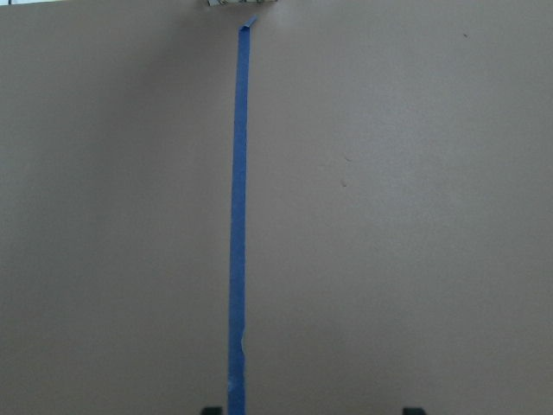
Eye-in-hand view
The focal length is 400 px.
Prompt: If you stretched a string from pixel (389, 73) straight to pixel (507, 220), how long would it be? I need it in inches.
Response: Straight line: 5.6 inches.

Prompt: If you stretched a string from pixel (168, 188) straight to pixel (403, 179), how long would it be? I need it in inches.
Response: Straight line: 6.6 inches.

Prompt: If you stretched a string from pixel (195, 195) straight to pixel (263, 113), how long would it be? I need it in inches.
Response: Straight line: 3.3 inches.

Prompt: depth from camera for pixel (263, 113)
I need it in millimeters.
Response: 312 millimeters from the camera.

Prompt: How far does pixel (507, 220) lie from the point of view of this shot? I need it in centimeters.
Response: About 26.1 centimeters from the camera.

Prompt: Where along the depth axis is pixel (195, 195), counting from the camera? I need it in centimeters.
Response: Around 28.4 centimeters.

